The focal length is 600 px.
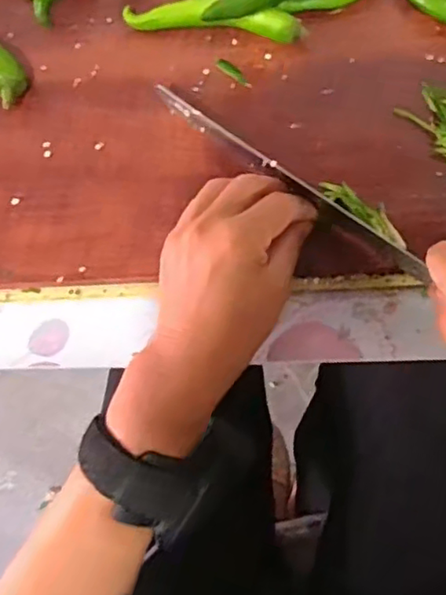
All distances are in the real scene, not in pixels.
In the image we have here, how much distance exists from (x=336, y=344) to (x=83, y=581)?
6.98 inches

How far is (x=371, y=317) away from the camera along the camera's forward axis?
0.37 meters

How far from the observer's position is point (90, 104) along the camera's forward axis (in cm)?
42.7

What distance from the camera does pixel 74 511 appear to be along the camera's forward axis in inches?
12.94

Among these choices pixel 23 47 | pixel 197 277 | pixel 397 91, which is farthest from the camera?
pixel 23 47

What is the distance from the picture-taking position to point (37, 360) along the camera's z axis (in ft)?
1.28

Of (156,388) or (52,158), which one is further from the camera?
(52,158)

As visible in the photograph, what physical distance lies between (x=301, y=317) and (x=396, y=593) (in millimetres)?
253

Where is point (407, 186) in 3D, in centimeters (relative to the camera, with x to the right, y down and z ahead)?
(12.2, -7.3, 38.1)

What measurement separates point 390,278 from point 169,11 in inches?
9.93

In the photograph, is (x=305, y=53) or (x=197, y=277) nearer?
(x=197, y=277)

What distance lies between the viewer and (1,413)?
109.5cm

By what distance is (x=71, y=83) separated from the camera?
1.416ft

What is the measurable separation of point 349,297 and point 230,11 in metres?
0.20

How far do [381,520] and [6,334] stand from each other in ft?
1.06

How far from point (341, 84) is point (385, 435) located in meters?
0.29

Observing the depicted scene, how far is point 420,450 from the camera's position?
507 millimetres

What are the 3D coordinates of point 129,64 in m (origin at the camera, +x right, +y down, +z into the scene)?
(-0.069, -0.170, 0.430)

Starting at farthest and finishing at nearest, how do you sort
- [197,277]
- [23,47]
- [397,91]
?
[23,47] > [397,91] > [197,277]

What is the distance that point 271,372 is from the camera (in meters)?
1.04

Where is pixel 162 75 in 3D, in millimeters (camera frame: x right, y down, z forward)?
(-44, -159, 421)

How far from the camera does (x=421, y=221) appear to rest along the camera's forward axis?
0.37 metres

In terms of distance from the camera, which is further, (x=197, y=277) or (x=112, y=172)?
(x=112, y=172)
